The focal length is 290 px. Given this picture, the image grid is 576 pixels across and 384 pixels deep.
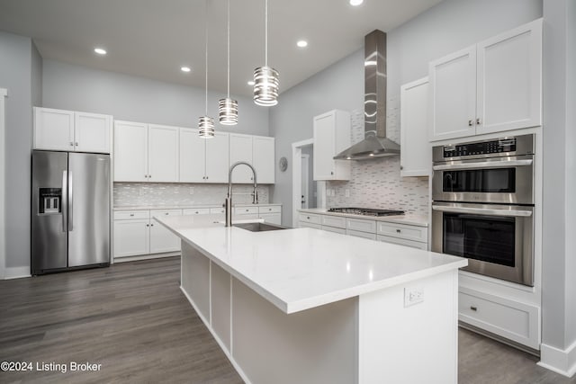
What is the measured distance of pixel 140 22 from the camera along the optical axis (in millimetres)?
3531

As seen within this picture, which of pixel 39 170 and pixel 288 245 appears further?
pixel 39 170

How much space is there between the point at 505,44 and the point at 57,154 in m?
5.26

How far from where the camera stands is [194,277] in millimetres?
2902

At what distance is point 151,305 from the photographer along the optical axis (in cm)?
299

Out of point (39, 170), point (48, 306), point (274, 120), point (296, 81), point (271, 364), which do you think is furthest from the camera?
point (274, 120)

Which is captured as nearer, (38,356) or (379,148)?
(38,356)

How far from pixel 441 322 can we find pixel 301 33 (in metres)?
3.66

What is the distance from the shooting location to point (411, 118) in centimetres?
313

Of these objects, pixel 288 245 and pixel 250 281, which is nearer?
pixel 250 281

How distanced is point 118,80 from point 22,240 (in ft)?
9.64

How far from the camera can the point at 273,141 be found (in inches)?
249

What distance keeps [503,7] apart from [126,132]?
17.0 feet

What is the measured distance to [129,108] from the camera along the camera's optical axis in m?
5.18

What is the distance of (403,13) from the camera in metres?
3.35

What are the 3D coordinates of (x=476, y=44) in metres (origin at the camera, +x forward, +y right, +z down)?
(2.35, 1.54, -1.21)

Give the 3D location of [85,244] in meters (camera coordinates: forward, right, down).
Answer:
(4.25, -2.99, 0.77)

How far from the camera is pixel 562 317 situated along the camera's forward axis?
1.89 meters

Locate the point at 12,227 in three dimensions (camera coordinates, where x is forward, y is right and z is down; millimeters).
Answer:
(3883, -3719, 473)

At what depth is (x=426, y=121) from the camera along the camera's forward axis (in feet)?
9.80

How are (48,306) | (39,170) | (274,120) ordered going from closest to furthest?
(48,306) < (39,170) < (274,120)

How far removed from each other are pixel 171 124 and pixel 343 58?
338cm

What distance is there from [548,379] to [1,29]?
654 centimetres
